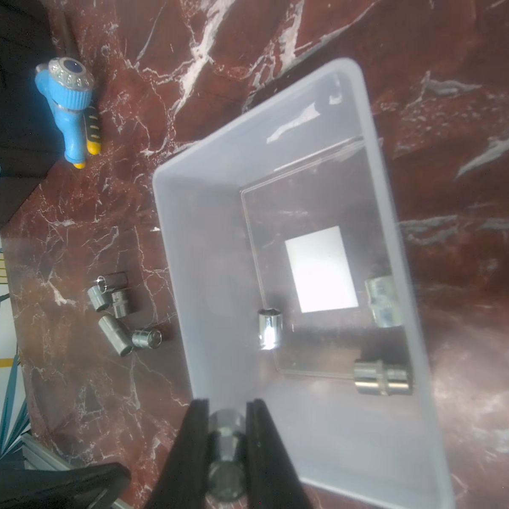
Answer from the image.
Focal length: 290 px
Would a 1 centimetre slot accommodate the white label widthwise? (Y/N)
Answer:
N.
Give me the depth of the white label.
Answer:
17.8 centimetres.
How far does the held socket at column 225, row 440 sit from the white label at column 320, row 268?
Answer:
12.4 centimetres.
